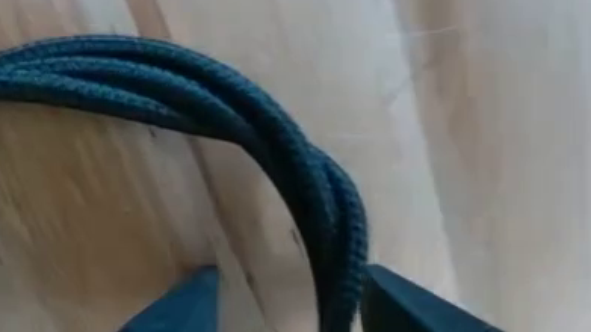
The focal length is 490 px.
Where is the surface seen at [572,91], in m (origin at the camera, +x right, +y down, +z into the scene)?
(0.060, -0.016, 0.113)

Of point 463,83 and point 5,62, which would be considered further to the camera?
point 463,83

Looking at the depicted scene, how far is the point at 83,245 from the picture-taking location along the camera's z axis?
101mm

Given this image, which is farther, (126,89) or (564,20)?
(564,20)

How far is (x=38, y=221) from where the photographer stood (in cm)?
9.8

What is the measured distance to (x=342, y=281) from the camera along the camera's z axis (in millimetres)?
98

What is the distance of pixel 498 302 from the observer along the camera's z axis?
0.13 metres

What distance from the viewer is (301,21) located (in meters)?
0.10

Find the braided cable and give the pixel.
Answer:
[135,79]

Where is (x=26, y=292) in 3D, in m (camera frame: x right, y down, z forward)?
(-0.060, 0.028, 0.102)

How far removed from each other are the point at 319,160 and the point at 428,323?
35 millimetres

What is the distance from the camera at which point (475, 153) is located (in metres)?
0.11

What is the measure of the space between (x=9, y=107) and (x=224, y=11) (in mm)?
44

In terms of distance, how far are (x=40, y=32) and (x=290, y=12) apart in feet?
0.15

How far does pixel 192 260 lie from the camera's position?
0.11 m

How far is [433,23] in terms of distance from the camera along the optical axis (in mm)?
102

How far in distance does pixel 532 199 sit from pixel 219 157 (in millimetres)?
75
